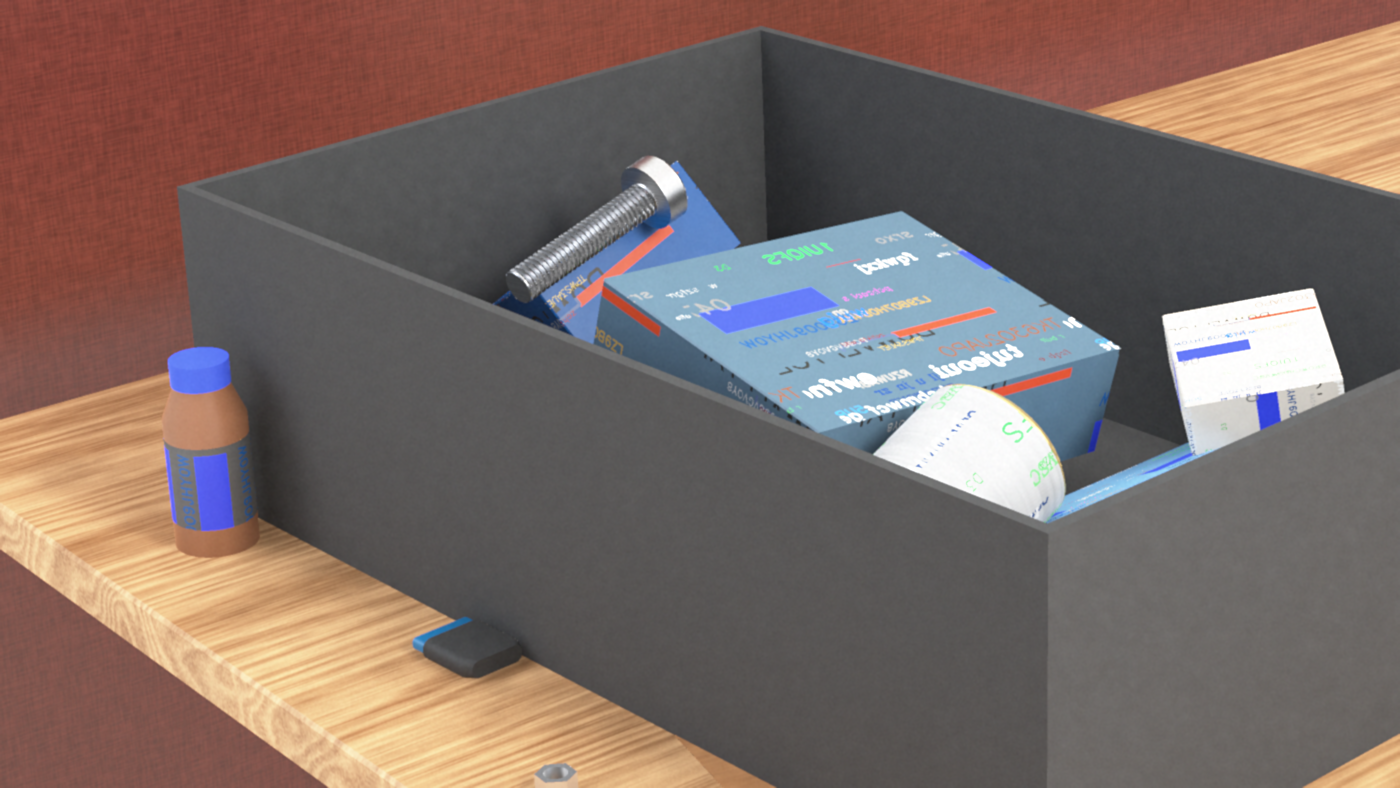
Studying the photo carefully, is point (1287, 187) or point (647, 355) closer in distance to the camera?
point (647, 355)

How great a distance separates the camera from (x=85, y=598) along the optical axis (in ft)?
5.114

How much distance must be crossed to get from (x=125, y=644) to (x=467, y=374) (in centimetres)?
61.8

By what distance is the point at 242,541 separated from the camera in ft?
5.098

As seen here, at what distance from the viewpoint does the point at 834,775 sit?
4.195 feet

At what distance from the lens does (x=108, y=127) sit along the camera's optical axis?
1832mm

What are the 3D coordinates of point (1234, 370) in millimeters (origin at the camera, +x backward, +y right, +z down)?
(-1396, 242, -11)

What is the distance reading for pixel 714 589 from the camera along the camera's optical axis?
1.306 m

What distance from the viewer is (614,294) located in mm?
1421

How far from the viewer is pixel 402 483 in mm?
1475

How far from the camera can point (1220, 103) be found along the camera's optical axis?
219.7cm

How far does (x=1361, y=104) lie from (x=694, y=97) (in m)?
0.626

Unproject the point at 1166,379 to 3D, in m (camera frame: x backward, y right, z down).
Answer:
(-1.622, 0.246, -0.008)

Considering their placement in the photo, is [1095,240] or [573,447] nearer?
[573,447]

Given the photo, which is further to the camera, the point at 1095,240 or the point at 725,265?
the point at 1095,240

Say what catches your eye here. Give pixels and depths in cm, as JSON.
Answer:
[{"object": "bolt", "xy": [637, 205], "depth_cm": 164.0}]

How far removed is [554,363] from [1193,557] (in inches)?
12.06

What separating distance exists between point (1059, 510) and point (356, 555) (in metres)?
0.370
